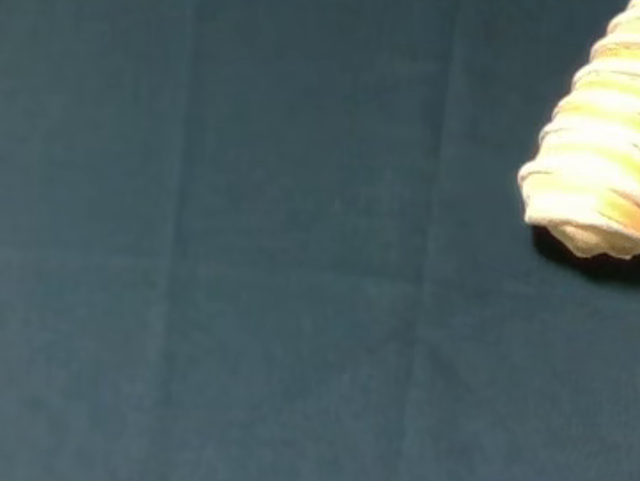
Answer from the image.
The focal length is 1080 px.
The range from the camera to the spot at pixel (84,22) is 52.0 centimetres.
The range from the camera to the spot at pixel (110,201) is 46.6 centimetres.
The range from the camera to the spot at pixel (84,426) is 41.4 centimetres.
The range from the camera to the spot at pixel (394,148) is 47.7 centimetres.
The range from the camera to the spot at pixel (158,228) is 45.9 centimetres.
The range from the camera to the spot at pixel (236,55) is 50.7 centimetres.
